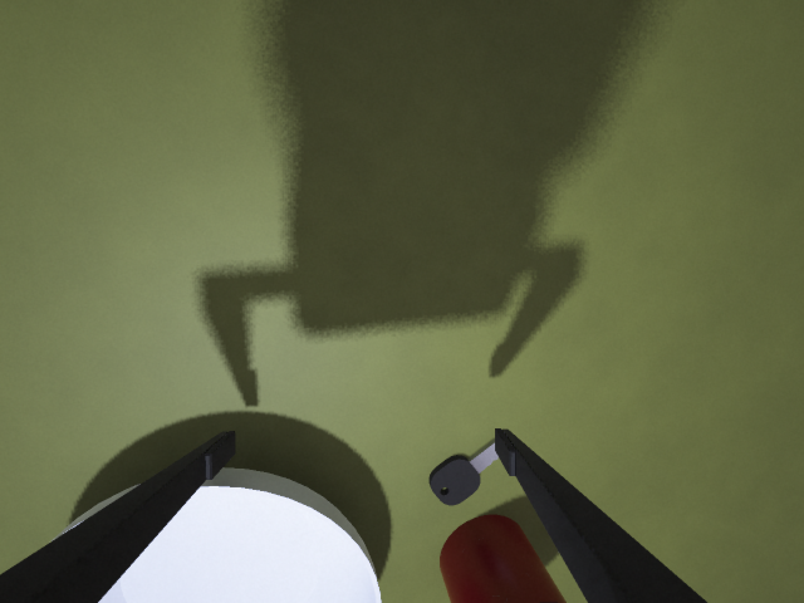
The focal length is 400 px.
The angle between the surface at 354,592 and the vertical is 41°.
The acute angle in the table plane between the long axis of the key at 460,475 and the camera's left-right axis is 35°.
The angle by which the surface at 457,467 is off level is 1°.
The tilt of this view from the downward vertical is 17°.
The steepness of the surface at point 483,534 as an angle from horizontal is 90°.
